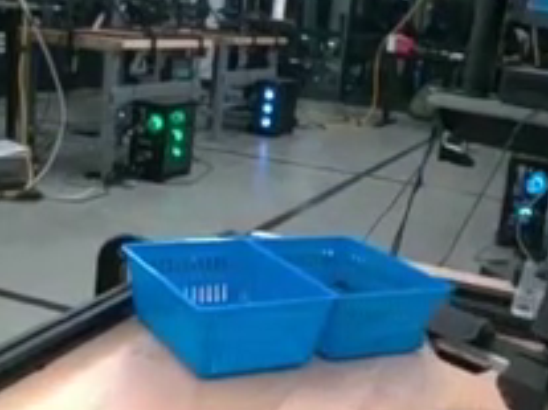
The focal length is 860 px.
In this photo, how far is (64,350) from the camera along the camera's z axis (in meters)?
0.60

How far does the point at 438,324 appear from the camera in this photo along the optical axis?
1.620ft

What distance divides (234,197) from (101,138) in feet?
2.48

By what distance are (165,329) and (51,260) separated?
2.76 meters

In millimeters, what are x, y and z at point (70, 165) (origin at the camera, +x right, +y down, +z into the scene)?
(-1115, -210, 4694)

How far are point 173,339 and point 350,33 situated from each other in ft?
15.30

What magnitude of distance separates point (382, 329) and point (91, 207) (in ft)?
11.55

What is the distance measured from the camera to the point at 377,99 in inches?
200.54

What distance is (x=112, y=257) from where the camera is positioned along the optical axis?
781 mm

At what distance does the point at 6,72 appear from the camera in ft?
14.66

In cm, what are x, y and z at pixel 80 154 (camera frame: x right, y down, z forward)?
(-106.1, -26.9, 472.0)

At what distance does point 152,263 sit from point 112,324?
0.186 ft

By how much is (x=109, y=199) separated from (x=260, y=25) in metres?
1.55

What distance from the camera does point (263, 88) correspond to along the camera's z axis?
203.47 inches

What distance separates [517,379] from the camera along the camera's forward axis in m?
0.45

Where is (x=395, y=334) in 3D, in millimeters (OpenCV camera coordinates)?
(94, 101, 662)

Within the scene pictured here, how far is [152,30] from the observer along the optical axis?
443.1cm

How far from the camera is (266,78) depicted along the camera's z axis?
16.968 ft
